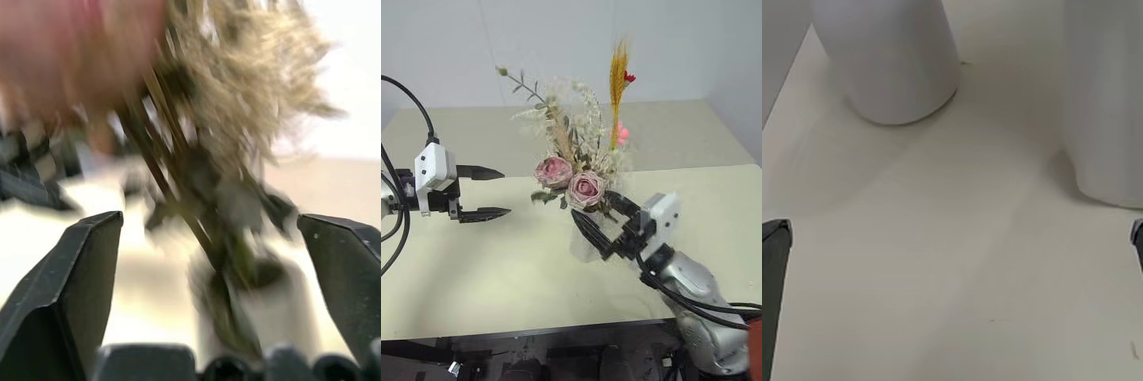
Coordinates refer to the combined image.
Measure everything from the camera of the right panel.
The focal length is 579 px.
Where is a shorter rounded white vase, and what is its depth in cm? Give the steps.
Position in the image: (885, 32)
Edge pixels: (829, 59), (944, 13)
Span in pixels = √((944 - 829)² + (59 - 13)²) = 124 px
Actual span ≈ 7.3 cm
Distance = focal length · actual span / span in pixels = 579 · 7.3 / 124 = 34.1 cm
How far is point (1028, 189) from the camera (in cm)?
31.1
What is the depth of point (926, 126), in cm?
36.5
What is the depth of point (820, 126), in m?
0.399
